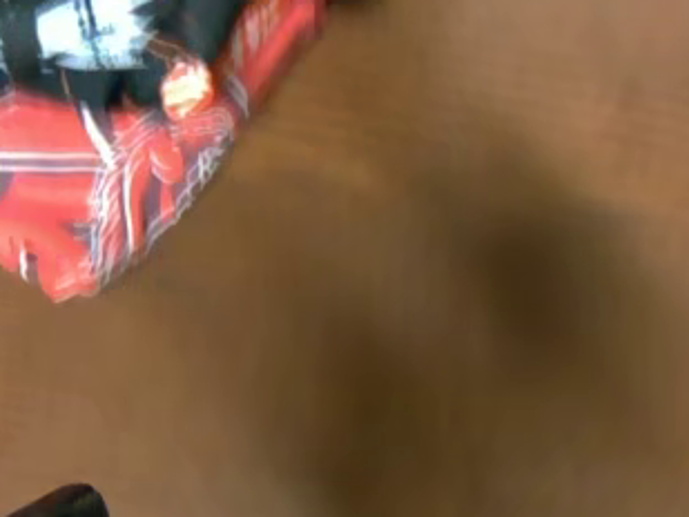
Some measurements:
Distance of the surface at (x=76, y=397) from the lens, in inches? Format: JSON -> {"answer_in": 11.7}
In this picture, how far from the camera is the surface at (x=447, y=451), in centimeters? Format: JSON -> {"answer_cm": 27.2}
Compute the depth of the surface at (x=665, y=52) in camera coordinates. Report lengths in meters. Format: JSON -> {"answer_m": 0.341}
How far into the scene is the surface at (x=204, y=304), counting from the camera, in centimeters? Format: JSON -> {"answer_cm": 30.9}
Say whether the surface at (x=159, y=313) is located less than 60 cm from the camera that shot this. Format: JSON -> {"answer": true}
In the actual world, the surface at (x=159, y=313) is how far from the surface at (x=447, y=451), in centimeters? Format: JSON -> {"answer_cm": 13.0}
